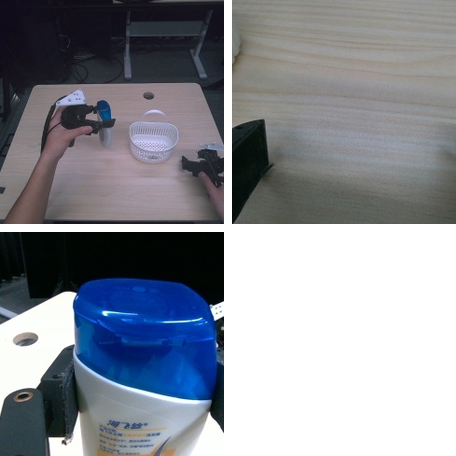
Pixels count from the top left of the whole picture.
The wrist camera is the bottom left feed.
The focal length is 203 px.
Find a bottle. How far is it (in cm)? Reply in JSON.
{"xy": [142, 358], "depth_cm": 6.5}
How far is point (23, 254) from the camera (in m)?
1.361
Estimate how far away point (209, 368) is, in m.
0.075
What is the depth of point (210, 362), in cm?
7.4
